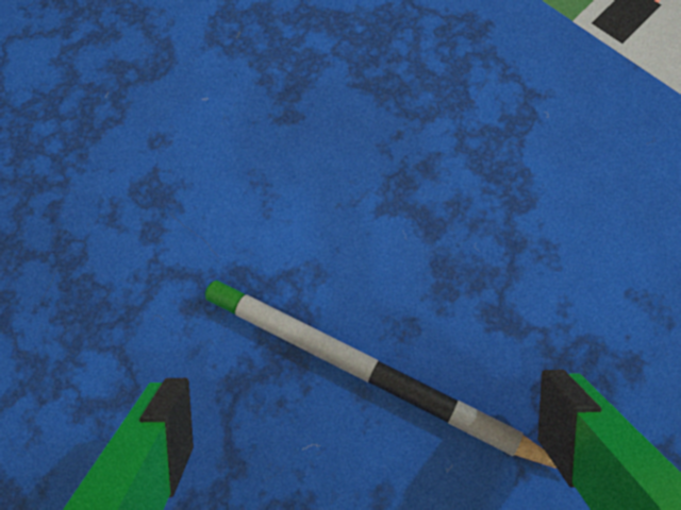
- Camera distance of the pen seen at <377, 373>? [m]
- 0.188 metres.
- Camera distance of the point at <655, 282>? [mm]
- 199 millimetres.
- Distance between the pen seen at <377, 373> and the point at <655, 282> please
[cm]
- 9.5 centimetres.
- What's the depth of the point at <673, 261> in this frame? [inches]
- 7.9 inches.
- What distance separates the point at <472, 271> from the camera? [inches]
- 8.1 inches.
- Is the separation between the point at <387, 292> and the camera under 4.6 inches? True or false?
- False.
